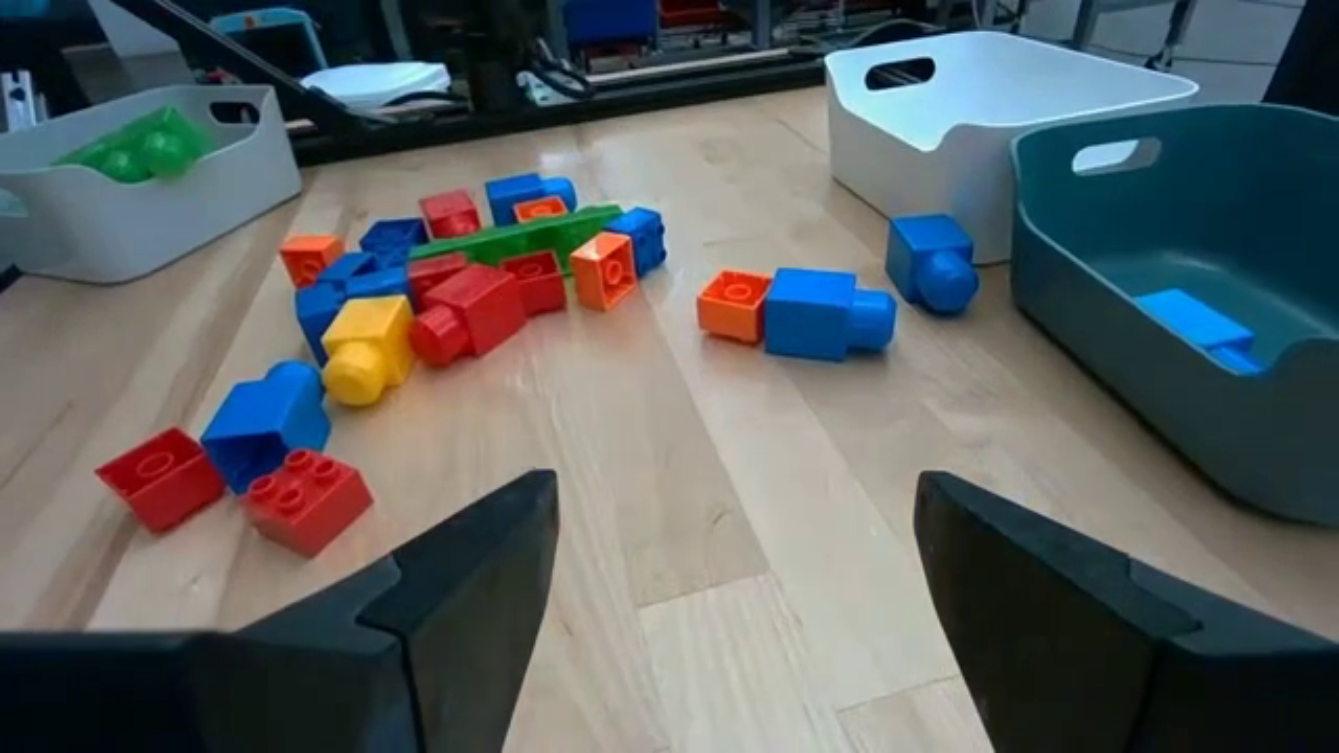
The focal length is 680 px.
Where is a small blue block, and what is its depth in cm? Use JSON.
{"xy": [273, 421], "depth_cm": 27.2}
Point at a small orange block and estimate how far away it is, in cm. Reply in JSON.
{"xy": [733, 295], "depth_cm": 34.3}
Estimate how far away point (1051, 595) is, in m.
0.07
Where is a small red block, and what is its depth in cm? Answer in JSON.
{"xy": [160, 477], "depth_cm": 26.7}
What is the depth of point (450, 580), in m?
0.07
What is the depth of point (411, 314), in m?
0.35
